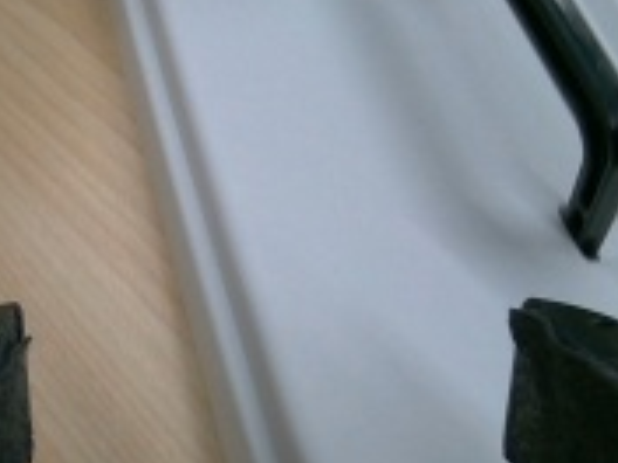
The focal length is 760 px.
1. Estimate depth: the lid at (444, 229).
17.8 cm
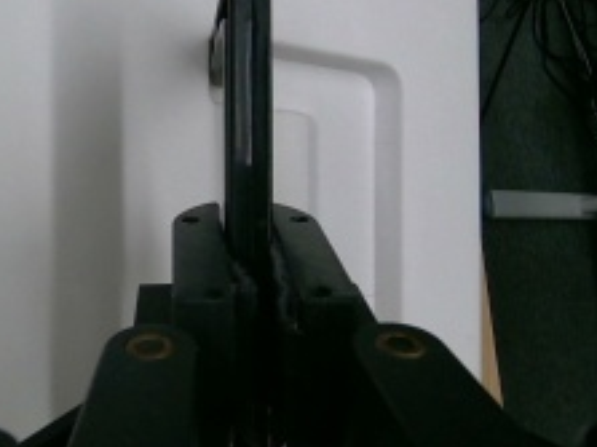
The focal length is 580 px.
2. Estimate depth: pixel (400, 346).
7.7 cm
